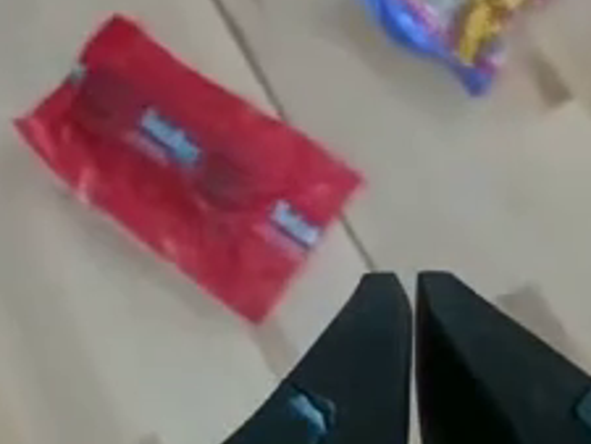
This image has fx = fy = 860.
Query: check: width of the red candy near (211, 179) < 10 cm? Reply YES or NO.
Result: YES
